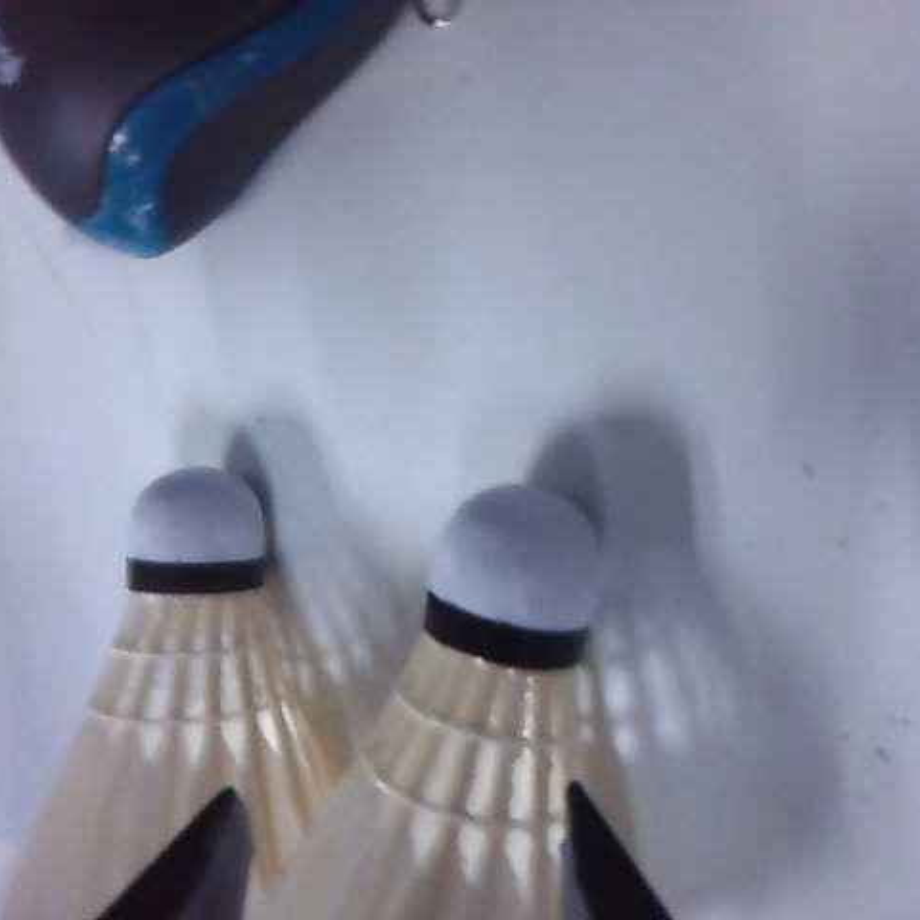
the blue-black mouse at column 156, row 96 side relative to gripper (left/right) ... left
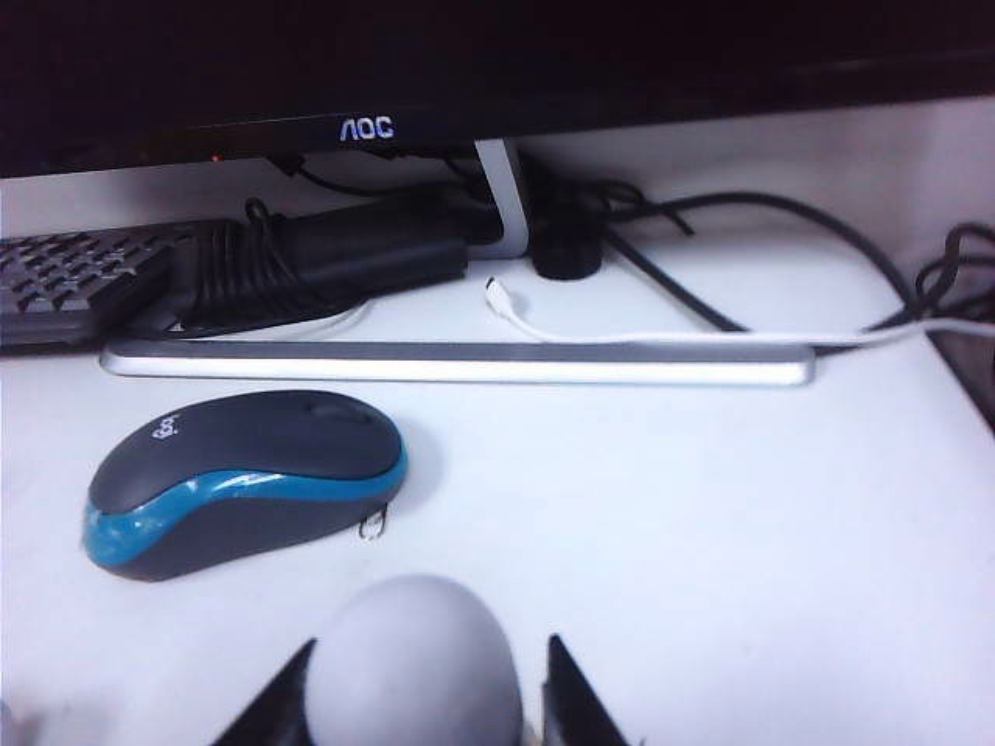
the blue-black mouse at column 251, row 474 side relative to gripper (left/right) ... left
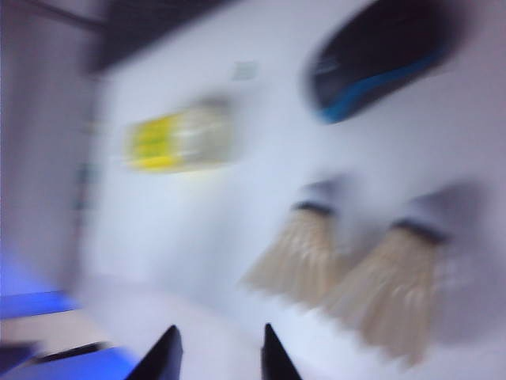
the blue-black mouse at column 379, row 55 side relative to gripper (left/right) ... right
